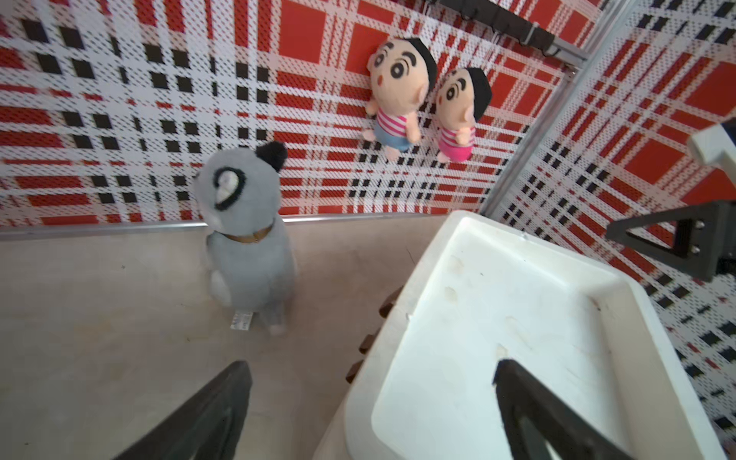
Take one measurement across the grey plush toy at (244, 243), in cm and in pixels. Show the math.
True span ≈ 22.5 cm
Edges: (238, 148), (249, 312)
Span in the image = sqrt((249 - 238)^2 + (312 - 148)^2) = 164 px
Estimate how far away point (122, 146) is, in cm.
42.2
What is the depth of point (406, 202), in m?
0.795
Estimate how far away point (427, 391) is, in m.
0.193
